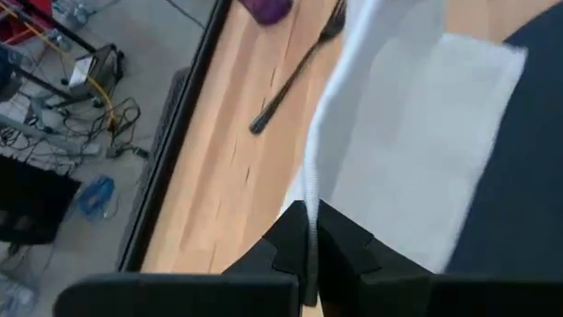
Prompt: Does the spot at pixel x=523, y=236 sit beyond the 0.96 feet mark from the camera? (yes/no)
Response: no

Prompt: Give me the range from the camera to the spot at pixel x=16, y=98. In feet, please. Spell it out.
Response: ten feet

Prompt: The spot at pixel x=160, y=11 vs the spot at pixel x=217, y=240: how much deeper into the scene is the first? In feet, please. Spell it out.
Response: eight feet

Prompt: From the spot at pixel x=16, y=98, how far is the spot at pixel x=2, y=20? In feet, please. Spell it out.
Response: four feet

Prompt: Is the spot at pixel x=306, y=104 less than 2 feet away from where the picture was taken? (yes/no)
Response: yes

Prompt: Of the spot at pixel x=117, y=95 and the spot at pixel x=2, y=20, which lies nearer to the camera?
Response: the spot at pixel x=117, y=95

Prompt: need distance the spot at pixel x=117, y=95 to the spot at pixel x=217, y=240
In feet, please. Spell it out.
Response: eight feet

